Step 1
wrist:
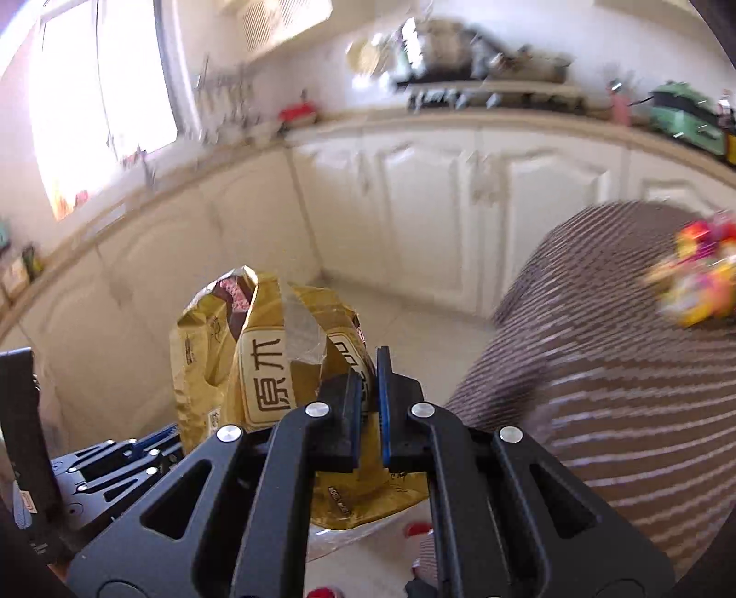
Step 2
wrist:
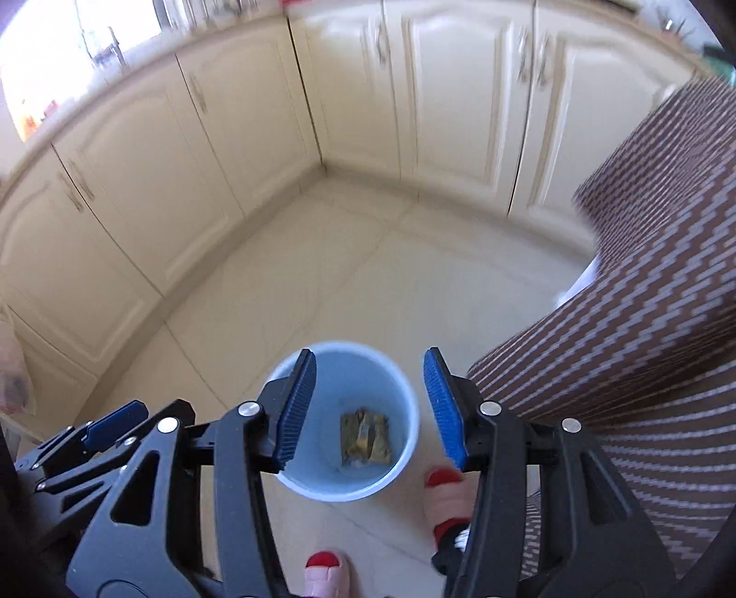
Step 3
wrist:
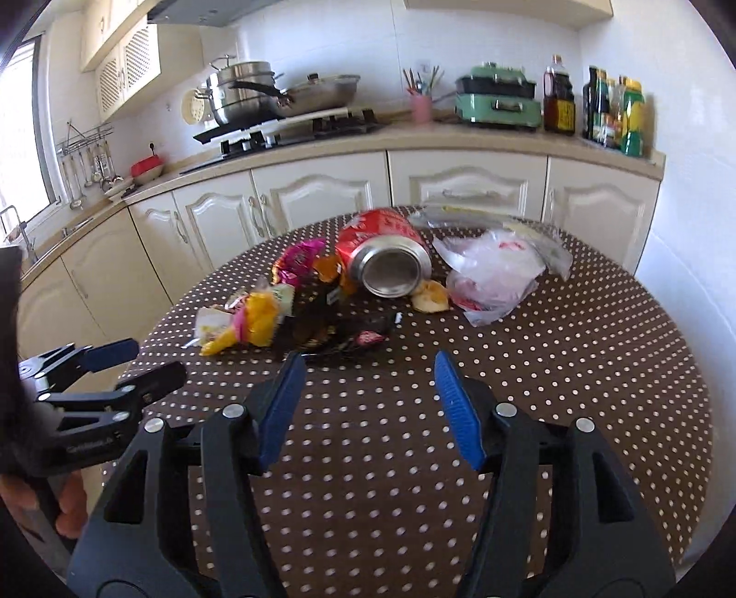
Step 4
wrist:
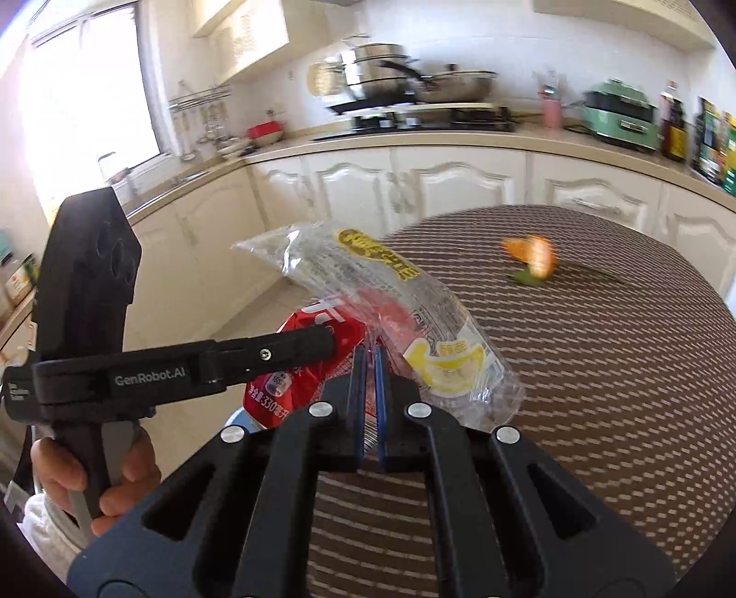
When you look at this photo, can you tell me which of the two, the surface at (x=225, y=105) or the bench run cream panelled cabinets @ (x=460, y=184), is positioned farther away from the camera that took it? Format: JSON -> {"value": "surface at (x=225, y=105)"}
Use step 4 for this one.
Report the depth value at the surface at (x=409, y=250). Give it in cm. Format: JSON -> {"value_cm": 36}
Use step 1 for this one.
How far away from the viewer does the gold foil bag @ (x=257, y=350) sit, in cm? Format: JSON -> {"value_cm": 11}
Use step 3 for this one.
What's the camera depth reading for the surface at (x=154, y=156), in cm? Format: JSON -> {"value_cm": 130}
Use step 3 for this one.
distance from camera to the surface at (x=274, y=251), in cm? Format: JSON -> {"value_cm": 36}
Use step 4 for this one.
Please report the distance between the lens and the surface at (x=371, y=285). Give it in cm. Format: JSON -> {"value_cm": 15}
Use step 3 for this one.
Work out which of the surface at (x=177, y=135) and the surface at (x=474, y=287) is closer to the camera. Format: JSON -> {"value": "surface at (x=474, y=287)"}
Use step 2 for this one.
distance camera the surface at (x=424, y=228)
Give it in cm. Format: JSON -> {"value_cm": 95}
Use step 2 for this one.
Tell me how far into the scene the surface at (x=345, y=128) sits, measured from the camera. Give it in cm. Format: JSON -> {"value_cm": 96}
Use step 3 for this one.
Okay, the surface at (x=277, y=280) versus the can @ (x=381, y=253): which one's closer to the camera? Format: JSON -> {"value": "can @ (x=381, y=253)"}
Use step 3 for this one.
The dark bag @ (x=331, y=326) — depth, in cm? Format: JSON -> {"value_cm": 22}
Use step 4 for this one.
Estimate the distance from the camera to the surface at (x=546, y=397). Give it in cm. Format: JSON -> {"value_cm": 16}
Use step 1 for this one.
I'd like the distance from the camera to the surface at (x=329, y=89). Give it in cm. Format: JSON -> {"value_cm": 140}
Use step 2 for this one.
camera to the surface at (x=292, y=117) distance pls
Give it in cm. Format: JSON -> {"value_cm": 94}
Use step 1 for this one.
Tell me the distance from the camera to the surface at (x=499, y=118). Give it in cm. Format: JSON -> {"value_cm": 58}
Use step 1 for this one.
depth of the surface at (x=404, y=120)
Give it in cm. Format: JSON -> {"value_cm": 74}
